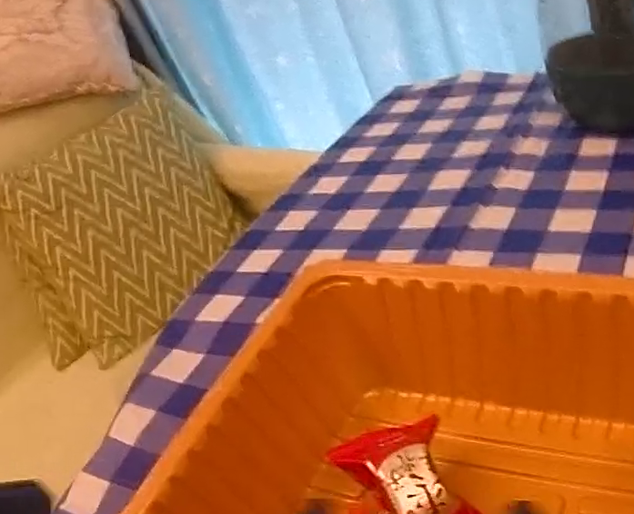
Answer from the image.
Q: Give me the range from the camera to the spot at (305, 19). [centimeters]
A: 113.4 centimeters
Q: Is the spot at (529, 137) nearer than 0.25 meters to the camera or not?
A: no
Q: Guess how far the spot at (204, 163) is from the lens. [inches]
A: 49.7 inches
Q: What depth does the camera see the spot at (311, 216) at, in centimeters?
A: 54.7 centimeters
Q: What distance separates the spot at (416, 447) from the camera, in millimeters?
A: 269 millimeters
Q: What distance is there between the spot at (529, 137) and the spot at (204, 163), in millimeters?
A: 820 millimeters
